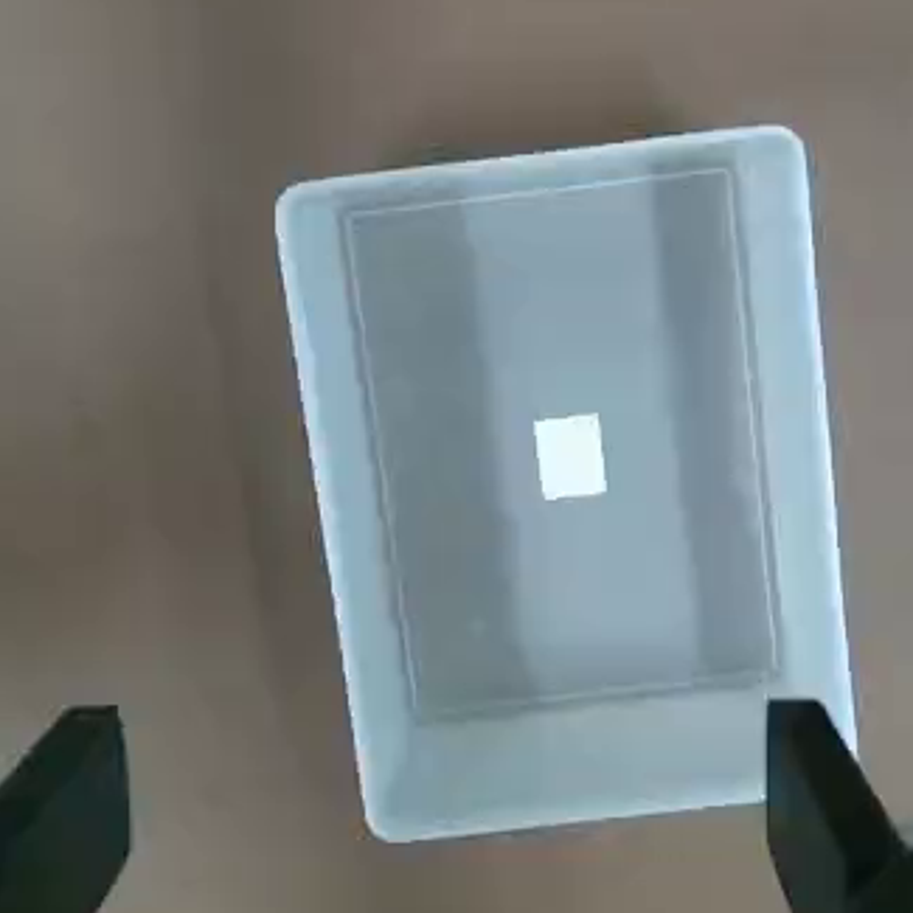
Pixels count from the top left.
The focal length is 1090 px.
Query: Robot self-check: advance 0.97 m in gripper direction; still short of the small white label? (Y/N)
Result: N
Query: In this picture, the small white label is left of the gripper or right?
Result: right
